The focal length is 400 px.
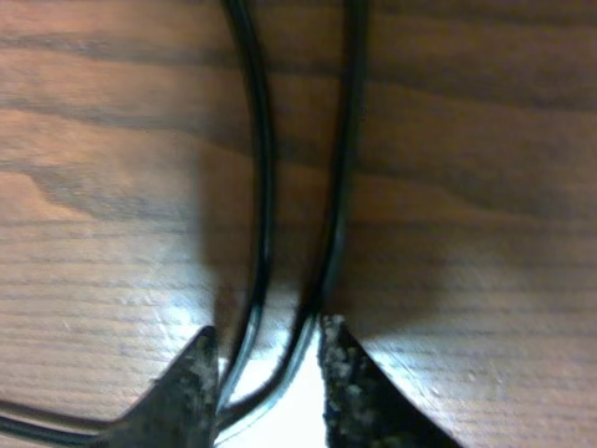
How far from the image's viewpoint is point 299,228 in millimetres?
89

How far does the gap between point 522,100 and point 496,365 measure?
0.06 meters

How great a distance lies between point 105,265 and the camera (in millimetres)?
96

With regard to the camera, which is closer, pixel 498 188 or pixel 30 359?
pixel 498 188

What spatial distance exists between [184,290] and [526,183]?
78 millimetres

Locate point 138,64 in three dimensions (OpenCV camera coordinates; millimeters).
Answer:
(-33, -33, 81)

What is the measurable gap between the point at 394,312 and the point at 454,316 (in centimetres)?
1.3

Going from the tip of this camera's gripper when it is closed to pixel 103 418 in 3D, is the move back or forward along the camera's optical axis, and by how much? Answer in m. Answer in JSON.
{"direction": "forward", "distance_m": 0.017}

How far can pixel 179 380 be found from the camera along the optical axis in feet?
0.23

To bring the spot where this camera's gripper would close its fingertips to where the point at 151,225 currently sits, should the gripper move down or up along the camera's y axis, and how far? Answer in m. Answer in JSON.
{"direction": "up", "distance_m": 0.034}

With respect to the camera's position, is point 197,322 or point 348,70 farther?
point 197,322

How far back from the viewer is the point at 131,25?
0.08 m

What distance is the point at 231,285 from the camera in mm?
95

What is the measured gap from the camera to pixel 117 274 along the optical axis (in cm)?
9.7

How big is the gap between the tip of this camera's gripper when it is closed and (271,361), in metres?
0.006

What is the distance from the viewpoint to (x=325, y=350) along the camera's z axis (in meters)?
0.10

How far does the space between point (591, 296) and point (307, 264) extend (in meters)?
0.06

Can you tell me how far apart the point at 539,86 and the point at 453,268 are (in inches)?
1.51

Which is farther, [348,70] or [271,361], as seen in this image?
[271,361]

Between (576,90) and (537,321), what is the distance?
0.05m

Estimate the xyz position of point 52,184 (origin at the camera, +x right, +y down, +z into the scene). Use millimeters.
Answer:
(-58, -9, 91)

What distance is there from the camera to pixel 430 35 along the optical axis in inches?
2.99

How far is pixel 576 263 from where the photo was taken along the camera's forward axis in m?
0.09

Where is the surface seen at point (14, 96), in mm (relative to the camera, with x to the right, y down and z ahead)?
(-64, -29, 85)

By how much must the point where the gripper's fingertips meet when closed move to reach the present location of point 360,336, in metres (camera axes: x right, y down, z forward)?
(0.022, -0.008, 0.002)
